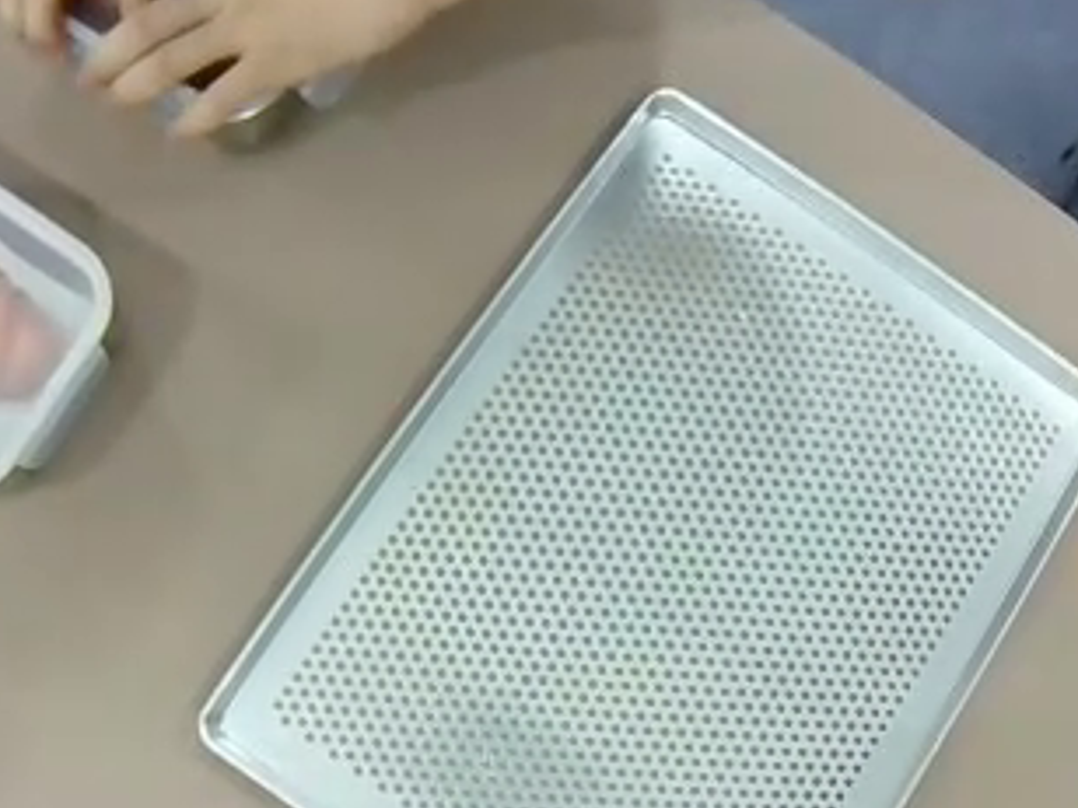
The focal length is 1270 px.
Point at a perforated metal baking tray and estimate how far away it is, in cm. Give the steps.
Location: (617, 669)
Edge pixels: (419, 405), (931, 747)
Size in pixels = sqrt((931 - 419)^2 + (747 - 405)^2) = 616 px
Actual size: about 30.5 cm
Distance from the camera = focal length * actual size / size in pixels = 1270 * 30.5 / 616 = 62.9 cm
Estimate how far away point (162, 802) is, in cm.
57.3
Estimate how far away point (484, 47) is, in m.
0.643
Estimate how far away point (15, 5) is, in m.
0.556
